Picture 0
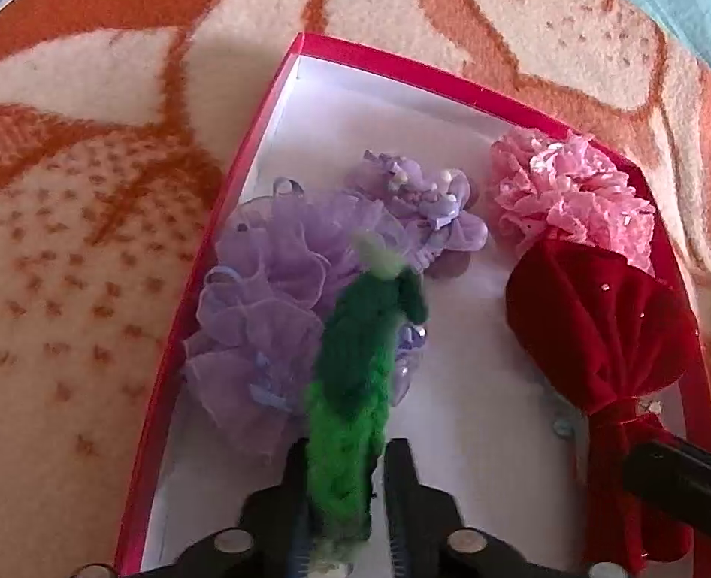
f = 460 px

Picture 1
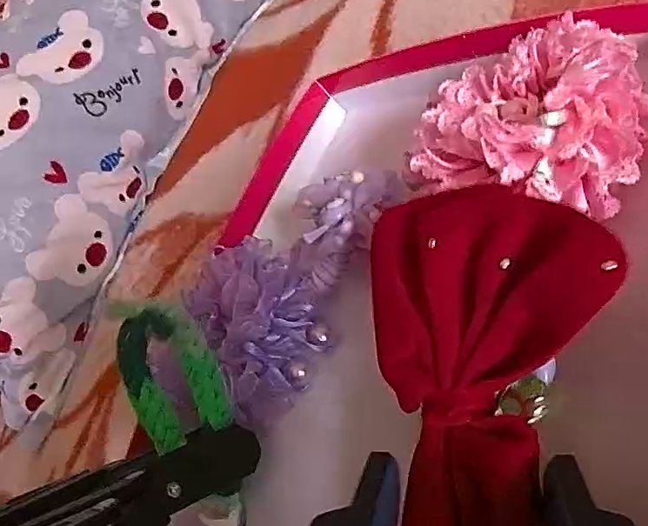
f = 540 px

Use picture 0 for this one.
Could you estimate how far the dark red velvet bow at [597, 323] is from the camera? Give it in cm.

14.6

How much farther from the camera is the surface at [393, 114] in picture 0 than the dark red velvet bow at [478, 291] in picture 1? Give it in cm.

9.4

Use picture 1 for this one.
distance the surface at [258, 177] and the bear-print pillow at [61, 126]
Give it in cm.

21.9

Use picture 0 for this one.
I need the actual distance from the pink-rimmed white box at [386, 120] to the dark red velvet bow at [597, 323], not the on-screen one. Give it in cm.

13.7

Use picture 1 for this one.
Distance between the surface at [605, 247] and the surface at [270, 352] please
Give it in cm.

12.6

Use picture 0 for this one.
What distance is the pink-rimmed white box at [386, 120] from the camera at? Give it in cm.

21.9

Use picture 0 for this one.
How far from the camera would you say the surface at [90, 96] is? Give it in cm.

18.5

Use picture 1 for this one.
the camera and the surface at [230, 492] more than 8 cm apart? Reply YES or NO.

YES

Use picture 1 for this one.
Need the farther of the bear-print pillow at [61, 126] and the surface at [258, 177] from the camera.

bear-print pillow at [61, 126]

